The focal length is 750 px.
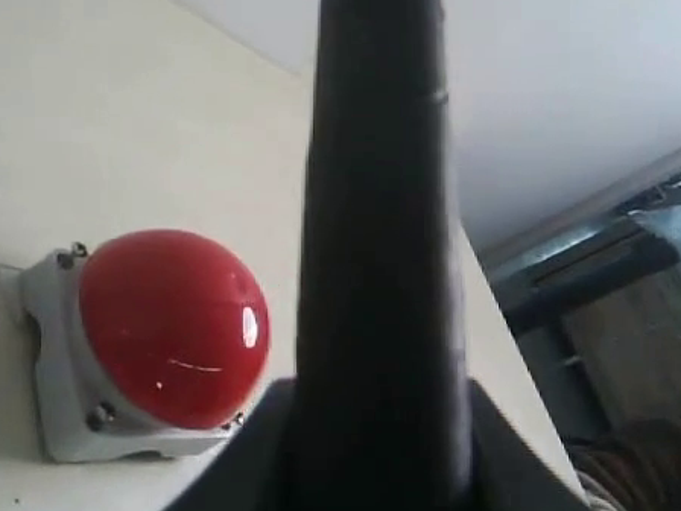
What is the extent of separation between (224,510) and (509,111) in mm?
931

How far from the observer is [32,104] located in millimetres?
390

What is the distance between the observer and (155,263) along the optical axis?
308 mm

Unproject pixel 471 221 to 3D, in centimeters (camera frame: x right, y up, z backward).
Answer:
(23.1, 6.0, -130.1)

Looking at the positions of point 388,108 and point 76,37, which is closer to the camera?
point 388,108

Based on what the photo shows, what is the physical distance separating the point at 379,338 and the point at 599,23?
2.766 feet

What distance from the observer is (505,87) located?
0.889 metres

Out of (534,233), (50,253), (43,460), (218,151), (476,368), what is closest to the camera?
(43,460)

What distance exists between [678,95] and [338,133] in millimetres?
1159

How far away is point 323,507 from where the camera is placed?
79 millimetres

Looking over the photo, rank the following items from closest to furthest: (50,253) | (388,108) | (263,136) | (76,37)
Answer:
(388,108) < (50,253) < (76,37) < (263,136)

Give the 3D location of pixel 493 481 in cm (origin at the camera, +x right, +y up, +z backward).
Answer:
(1.6, -2.4, -8.0)

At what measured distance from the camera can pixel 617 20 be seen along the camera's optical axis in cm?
83.4

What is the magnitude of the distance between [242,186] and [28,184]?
0.189m

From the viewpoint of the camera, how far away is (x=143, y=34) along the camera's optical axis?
20.41 inches

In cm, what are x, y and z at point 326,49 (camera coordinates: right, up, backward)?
(-0.2, 2.7, -9.6)

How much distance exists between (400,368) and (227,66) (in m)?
0.558

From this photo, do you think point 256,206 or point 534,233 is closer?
point 256,206

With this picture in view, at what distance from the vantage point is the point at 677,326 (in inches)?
136.36

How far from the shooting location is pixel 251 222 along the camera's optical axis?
51.7cm

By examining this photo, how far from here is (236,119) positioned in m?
0.573

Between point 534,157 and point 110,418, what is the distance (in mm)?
947

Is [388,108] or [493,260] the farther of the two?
[493,260]
